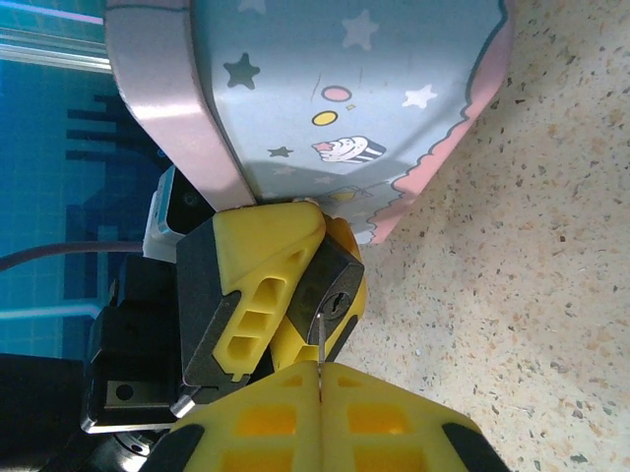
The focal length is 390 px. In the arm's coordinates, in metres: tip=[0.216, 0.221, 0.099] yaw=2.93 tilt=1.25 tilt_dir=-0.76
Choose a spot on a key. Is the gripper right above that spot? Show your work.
Key: at (320, 344)
Where the gripper would land: (578, 349)
Error right in the picture ≈ -0.028 m
Error up in the picture ≈ 0.003 m
Picture right, in the arm's axes = (cos(yaw), sin(yaw)) = (cos(2.93), sin(2.93)) = (-0.978, 0.210)
Picture up, in the arm's axes = (-sin(yaw), cos(yaw)) = (-0.210, -0.978)
Move = error right · picture right + error up · picture up = -0.028 · (-0.978, 0.210) + 0.003 · (-0.210, -0.978) = (0.027, -0.009) m
Target = tip + move = (0.216, 0.221) + (0.027, -0.009) = (0.243, 0.212) m
Distance to move = √(0.027² + (-0.009)²) = 0.028 m
Lined up (within 0.02 m)? 0.028 ≥ 0.02, so no
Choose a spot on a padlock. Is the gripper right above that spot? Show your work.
Padlock: at (330, 285)
Where the gripper would land: (578, 349)
Error right in the picture ≈ -0.023 m
Error up in the picture ≈ 0.023 m
Picture right, in the arm's axes = (cos(yaw), sin(yaw)) = (cos(2.93), sin(2.93)) = (-0.978, 0.210)
Picture up, in the arm's axes = (-sin(yaw), cos(yaw)) = (-0.210, -0.978)
Move = error right · picture right + error up · picture up = -0.023 · (-0.978, 0.210) + 0.023 · (-0.210, -0.978) = (0.018, -0.027) m
Target = tip + move = (0.216, 0.221) + (0.018, -0.027) = (0.234, 0.194) m
Distance to move = √(0.018² + (-0.027)²) = 0.032 m
Lined up (within 0.02 m)? 0.032 ≥ 0.02, so no
